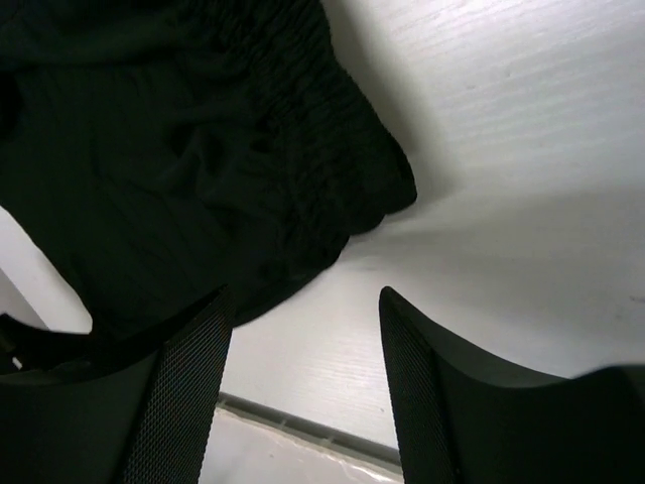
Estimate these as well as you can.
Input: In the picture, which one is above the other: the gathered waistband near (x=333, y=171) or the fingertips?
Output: the gathered waistband near (x=333, y=171)
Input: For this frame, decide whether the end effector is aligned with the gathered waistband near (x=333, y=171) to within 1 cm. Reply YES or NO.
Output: NO
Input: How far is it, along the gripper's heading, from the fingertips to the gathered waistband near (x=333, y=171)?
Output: 3.1 cm
